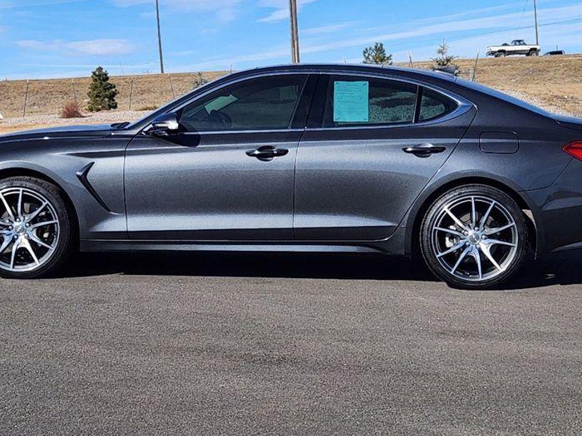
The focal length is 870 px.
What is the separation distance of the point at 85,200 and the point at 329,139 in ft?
6.12

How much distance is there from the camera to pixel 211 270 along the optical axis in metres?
6.96

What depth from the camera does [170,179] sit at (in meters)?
6.45

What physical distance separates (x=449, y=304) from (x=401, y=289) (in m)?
0.51

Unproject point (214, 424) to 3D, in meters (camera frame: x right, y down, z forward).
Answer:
(-0.32, 0.87, 3.72)

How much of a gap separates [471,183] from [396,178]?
556 millimetres

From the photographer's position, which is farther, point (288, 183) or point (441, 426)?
point (288, 183)

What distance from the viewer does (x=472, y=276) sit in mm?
6357

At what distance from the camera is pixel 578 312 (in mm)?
5734

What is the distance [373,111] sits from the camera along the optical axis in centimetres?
654

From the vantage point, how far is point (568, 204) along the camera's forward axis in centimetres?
630

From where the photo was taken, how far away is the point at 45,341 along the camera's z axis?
492 cm

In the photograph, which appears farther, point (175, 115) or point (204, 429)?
point (175, 115)

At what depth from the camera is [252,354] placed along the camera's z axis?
4.72 m

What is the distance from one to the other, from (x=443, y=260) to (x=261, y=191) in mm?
1420

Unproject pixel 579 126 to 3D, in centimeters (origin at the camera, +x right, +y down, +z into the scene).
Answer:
(213, -68, 642)

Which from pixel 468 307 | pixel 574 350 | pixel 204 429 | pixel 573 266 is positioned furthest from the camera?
pixel 573 266

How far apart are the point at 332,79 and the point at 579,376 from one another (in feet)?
10.2

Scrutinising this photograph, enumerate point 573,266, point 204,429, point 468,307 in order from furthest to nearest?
1. point 573,266
2. point 468,307
3. point 204,429

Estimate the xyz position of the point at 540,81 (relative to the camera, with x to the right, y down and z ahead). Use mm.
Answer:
(18430, -10091, 64130)

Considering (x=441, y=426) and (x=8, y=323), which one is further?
(x=8, y=323)

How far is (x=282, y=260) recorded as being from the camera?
7.49m

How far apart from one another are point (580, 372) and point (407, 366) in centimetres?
89
